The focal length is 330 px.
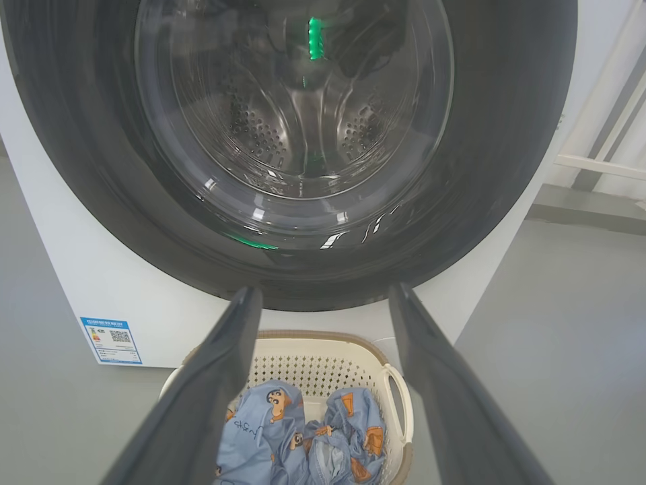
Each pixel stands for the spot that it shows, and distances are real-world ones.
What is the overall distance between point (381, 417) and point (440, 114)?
0.38 m

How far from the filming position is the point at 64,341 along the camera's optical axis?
1.912ft

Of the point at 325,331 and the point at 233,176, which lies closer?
the point at 233,176

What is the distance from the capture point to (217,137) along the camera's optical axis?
0.37 m

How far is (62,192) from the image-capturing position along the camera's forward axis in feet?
1.21

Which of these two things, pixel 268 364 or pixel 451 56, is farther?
pixel 268 364

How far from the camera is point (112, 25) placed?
0.28 meters

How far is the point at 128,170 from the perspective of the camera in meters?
0.34

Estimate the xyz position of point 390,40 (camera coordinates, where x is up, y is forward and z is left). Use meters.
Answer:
(0.192, 0.309, -0.064)

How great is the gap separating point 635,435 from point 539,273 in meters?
0.48

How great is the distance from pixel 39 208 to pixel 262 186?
252 millimetres

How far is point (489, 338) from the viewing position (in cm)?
72.3

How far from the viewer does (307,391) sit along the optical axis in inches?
21.65

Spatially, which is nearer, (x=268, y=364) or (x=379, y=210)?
(x=379, y=210)

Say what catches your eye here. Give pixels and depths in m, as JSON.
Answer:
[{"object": "steel drum", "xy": [301, 128], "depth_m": 0.378}]

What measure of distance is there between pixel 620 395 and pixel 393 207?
0.66m

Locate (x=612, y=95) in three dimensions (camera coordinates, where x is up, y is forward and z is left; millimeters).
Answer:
(503, 1076, -994)

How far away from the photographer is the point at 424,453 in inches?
19.93
